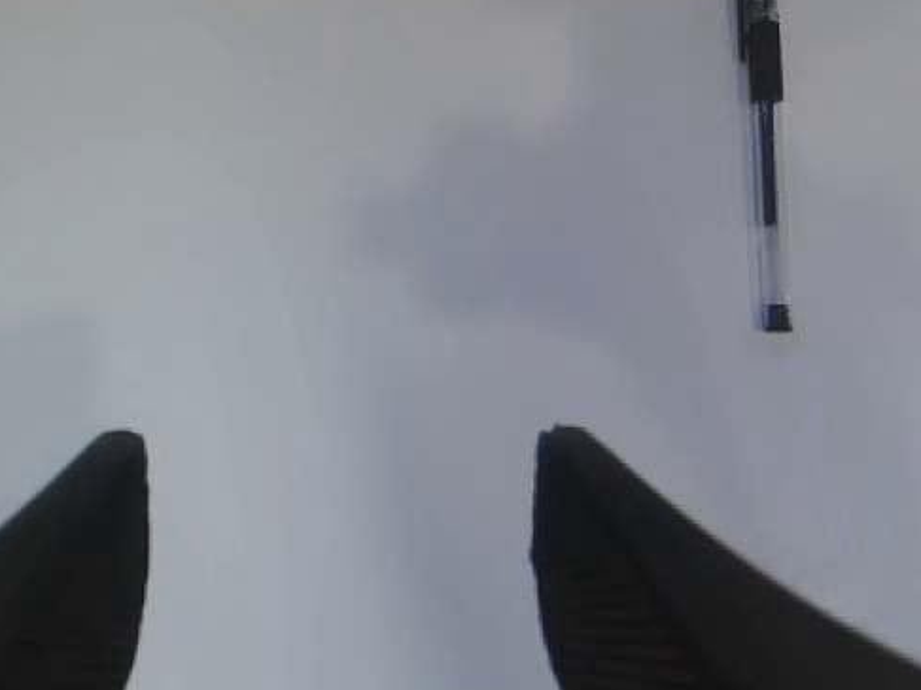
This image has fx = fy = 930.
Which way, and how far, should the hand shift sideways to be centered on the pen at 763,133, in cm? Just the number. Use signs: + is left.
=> -15.2
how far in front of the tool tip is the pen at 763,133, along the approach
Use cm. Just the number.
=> 22.6
